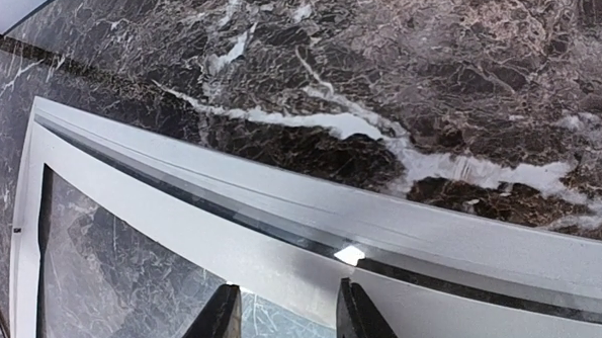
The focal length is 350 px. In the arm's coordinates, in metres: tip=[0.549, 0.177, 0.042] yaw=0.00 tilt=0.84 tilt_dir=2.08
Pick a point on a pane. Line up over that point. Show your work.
Pane: pixel (120, 299)
Where the gripper would land: (315, 287)
Error right in the picture ≈ -0.128 m
Error up in the picture ≈ -0.029 m
Picture right, in the arm's axes = (cos(yaw), sin(yaw)) = (cos(0.00), sin(0.00)) = (1.000, 0.000)
Picture up, in the arm's axes = (-sin(yaw), cos(yaw)) = (0.000, 1.000)
Move = error right × picture right + error up × picture up = -0.128 × (1.000, 0.000) + (-0.029) × (0.000, 1.000) = (-0.128, -0.029) m
Goal = tip + move = (0.549, 0.177) + (-0.128, -0.029) = (0.421, 0.148) m
Length of the move = √((-0.128)² + (-0.029)²) = 0.131 m
Lined up before the move (within 0.02 m)? 0.131 ≥ 0.02, so no
